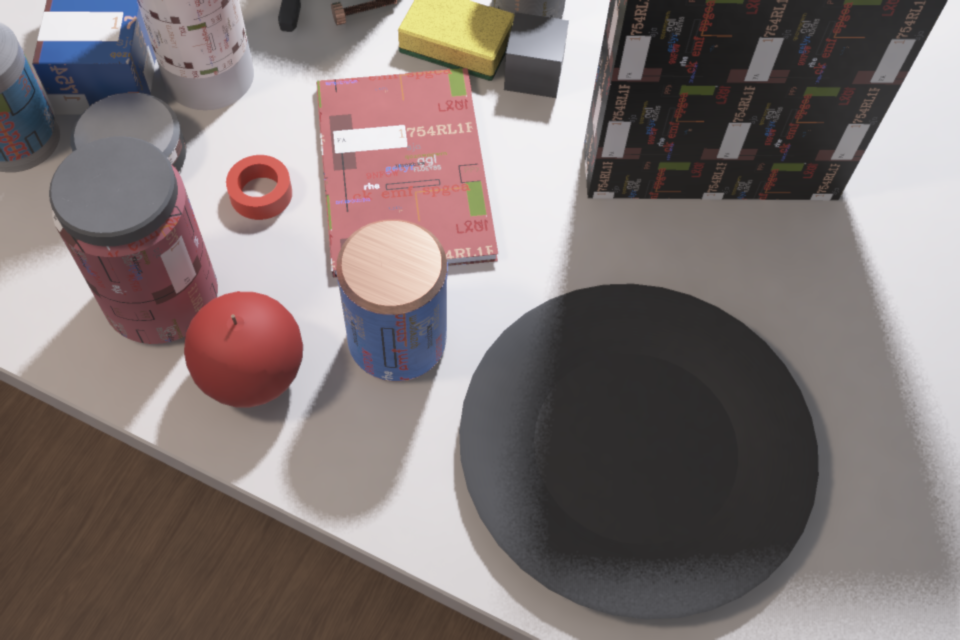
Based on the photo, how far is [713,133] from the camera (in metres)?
0.822

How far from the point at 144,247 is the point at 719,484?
42.3cm

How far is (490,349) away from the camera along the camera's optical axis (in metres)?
0.808

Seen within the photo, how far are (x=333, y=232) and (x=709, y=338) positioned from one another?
0.981 ft

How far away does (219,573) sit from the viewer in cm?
159.6

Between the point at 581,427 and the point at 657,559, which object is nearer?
the point at 657,559

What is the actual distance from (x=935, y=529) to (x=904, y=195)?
0.936ft

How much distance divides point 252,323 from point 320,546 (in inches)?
36.91

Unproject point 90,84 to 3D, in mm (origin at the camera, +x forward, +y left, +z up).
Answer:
(887, 313, 189)

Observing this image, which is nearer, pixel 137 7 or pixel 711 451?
pixel 711 451

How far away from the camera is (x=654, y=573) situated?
0.737m

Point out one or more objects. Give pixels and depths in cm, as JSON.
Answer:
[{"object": "plate", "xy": [639, 451], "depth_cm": 78.6}]

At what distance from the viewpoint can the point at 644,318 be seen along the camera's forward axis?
0.829 meters

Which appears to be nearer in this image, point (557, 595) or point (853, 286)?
point (557, 595)

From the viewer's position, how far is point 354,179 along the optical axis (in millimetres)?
883

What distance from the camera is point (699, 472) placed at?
0.780 m

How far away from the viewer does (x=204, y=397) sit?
0.800m

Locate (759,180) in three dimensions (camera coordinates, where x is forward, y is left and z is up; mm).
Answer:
(875, -222, 111)
